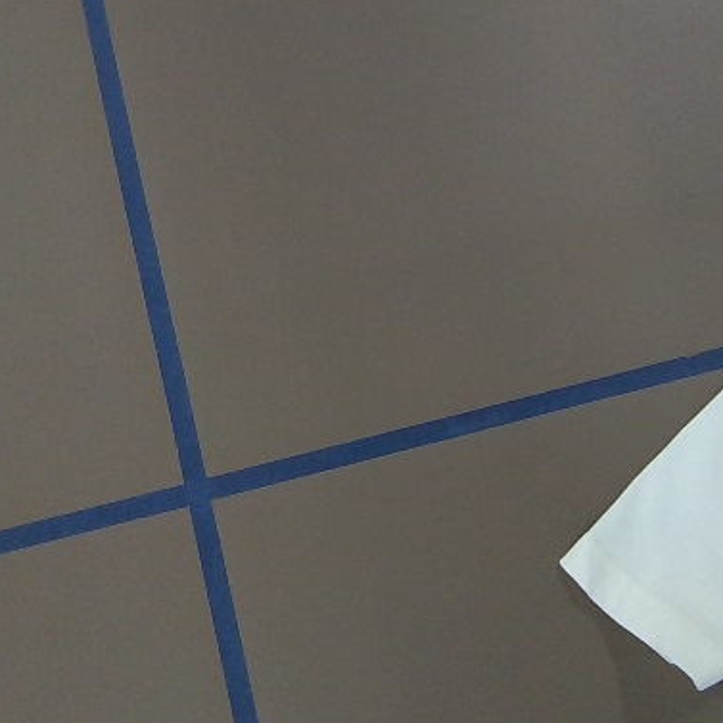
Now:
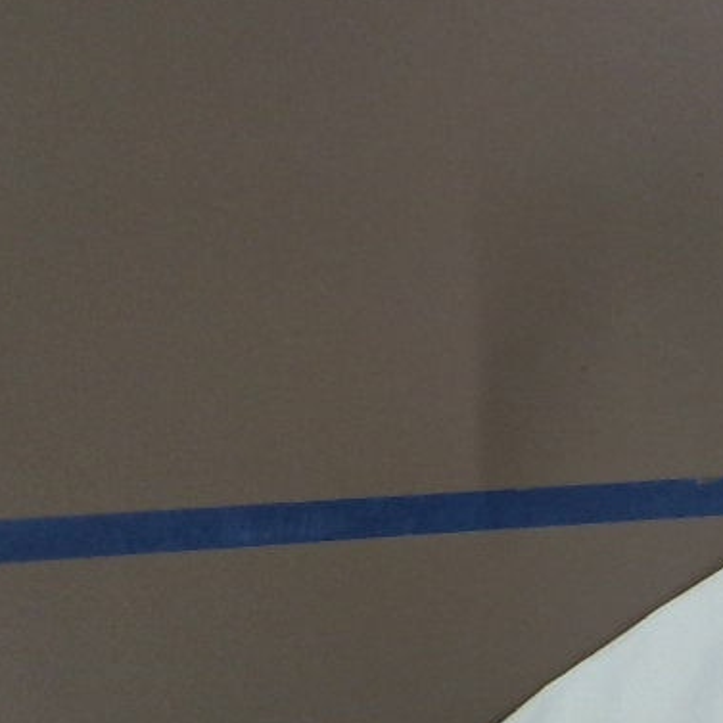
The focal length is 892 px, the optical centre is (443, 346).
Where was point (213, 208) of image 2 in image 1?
[409, 271]
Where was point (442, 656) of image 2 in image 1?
[575, 475]
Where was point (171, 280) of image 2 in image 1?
[396, 310]
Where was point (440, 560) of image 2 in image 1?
[562, 424]
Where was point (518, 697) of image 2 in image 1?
[621, 489]
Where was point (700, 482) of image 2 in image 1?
[689, 357]
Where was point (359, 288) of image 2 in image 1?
[488, 295]
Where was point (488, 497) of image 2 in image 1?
[578, 387]
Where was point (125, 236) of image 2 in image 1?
[370, 294]
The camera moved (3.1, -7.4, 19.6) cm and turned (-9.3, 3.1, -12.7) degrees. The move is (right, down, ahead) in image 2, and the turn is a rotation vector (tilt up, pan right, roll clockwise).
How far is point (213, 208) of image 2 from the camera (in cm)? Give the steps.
In image 1: (409, 271)
Lens distortion: small
Without the rotation = (409, 271) rotated by (9.3, -3.1, 12.7) degrees = (393, 111)
Shift in x = 393 − 213 = 180 px
Pixels from centre = 393 − 443 = -50 px
Depth = (focal length × move right − pixels from centre × move ahead) / shift = (892 × 3.1 − (-50) × 19.6) / 180 = (2765.2 − (-980)) / 180 = 3745.2 / 180 = 20.8 cm
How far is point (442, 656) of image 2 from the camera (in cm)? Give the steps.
In image 1: (575, 475)
Lens distortion: small
Without the rotation = (575, 475) rotated by (9.3, -3.1, 12.7) degrees = (510, 350)
Shift in y = 350 − 656 = -306 px
Pixels from centre = 350 − 346 = 4 px
Depth = (focal length × move down − pixels from centre × move ahead) / shift = (892 × (-7.4) − 4 × 19.6) / (-306) = (-6600.8 − 78.4) / (-306) = -6679.2 / (-306) = 21.8 cm
